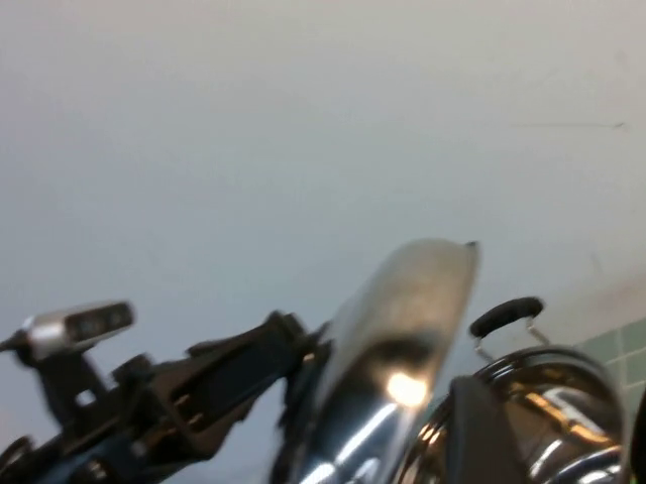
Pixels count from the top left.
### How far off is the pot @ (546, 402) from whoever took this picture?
~20.5 inches

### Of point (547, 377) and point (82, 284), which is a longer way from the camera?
Point (82, 284)

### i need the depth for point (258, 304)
~30.6 inches

